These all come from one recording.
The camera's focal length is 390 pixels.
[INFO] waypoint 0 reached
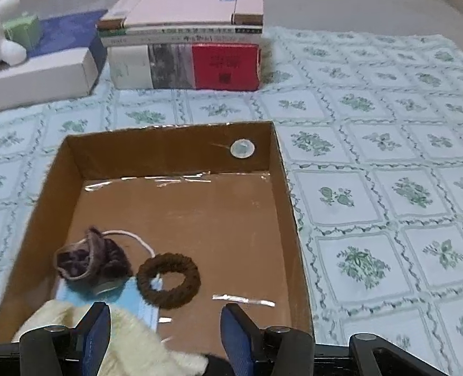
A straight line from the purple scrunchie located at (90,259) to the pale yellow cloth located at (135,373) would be 11.2 cm long.
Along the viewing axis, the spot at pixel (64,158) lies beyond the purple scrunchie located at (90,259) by 7.8 cm.
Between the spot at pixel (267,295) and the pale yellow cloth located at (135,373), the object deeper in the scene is the spot at pixel (267,295).
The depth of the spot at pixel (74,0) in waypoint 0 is 94.7 cm.
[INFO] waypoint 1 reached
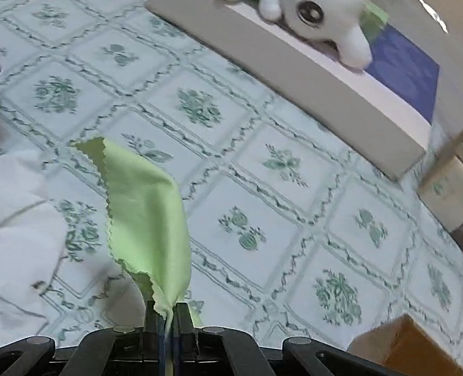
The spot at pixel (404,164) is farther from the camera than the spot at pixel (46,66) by 5.7 cm.
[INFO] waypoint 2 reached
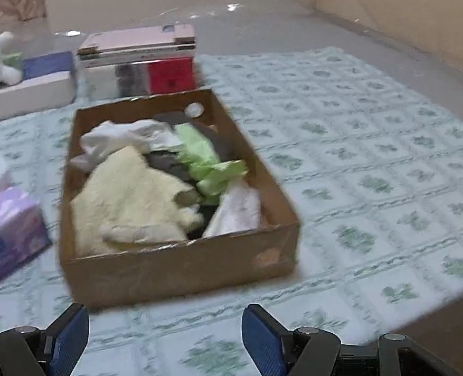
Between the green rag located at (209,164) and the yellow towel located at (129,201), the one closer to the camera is the yellow towel.
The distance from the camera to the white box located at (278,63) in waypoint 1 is 40.2 cm.
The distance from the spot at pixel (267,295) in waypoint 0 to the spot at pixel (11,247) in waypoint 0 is 25.5 cm.
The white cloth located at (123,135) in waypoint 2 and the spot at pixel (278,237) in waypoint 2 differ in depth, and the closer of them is the spot at pixel (278,237) in waypoint 2.
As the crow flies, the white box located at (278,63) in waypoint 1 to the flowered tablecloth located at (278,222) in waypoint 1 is 17.7 cm.
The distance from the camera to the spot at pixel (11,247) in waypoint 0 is 35.1 cm.
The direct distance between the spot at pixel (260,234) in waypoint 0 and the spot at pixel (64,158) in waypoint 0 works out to 20.6 cm.
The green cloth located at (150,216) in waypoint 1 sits 14.7 cm from the camera.
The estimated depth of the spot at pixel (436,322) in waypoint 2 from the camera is 35.9 cm.
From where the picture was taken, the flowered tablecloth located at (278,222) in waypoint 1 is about 32.4 cm away.
